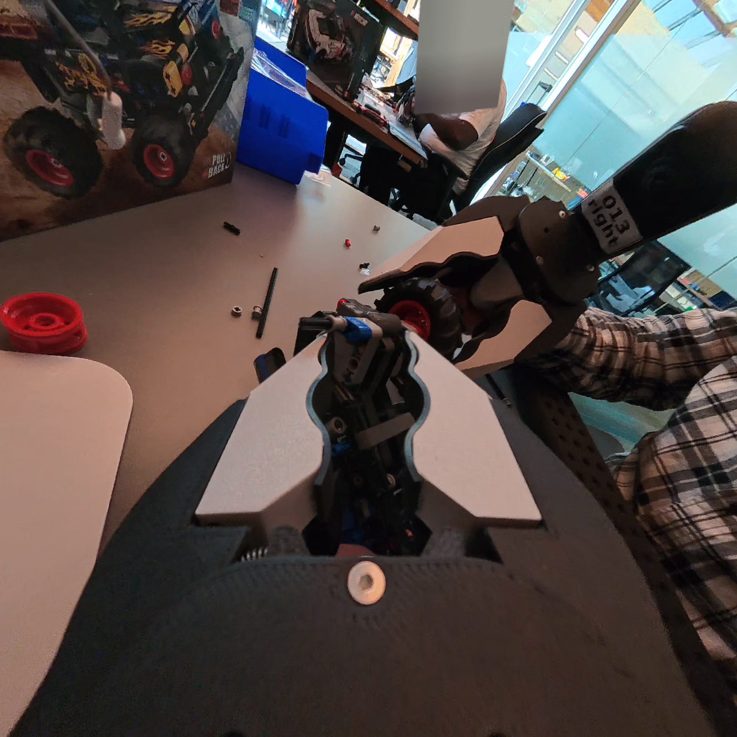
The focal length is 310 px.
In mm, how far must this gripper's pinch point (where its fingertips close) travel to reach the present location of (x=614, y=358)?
363

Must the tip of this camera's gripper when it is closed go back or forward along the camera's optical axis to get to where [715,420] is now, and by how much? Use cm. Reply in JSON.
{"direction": "forward", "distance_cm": 16.5}

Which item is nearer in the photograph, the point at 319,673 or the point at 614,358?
the point at 319,673

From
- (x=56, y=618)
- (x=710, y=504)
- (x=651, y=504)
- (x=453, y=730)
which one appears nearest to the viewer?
(x=453, y=730)

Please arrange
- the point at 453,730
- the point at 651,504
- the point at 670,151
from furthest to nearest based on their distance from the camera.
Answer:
the point at 651,504
the point at 670,151
the point at 453,730

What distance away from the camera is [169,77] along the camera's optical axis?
0.759ft

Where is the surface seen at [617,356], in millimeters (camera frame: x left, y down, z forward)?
(-295, -14, 366)

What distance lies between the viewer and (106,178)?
0.760ft

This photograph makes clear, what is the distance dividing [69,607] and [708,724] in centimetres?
18.2

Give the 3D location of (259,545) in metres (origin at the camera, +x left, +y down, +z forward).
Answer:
(0.023, 0.037, 0.065)

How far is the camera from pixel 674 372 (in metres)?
0.370

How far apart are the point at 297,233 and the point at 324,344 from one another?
30.1 cm

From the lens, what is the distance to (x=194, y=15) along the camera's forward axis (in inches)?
8.71

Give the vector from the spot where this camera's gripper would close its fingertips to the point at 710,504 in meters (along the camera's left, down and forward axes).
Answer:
(-0.323, 0.144, 0.140)

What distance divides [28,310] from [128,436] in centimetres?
8.8

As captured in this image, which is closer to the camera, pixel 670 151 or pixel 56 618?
pixel 56 618

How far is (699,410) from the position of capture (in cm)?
33.4

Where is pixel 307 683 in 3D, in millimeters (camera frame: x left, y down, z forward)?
(8, 40, 40)

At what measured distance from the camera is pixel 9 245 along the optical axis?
0.197 m

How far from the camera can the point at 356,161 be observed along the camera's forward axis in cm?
298.9

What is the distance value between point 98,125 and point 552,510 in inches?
12.71

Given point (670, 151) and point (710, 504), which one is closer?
point (670, 151)

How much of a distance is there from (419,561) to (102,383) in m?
0.197

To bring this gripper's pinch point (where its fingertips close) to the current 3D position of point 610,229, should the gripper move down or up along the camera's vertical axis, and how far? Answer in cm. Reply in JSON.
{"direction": "up", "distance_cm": 7.1}

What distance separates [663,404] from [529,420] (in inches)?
8.30

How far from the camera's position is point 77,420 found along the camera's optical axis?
15.5 cm

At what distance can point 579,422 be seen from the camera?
37.4cm
